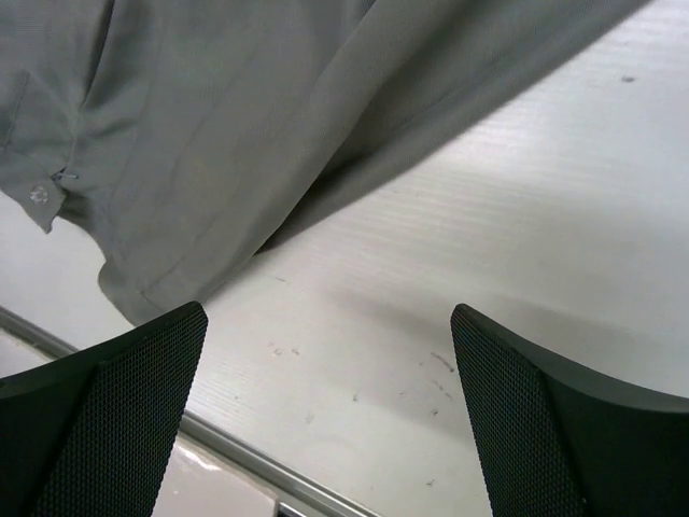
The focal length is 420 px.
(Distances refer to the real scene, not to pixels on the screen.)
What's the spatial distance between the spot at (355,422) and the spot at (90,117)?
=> approx. 262 mm
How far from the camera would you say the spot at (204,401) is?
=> approx. 356 mm
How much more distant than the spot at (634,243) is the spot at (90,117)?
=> approx. 79 mm
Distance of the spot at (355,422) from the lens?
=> approx. 287 mm
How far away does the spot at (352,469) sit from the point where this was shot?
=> approx. 302 mm
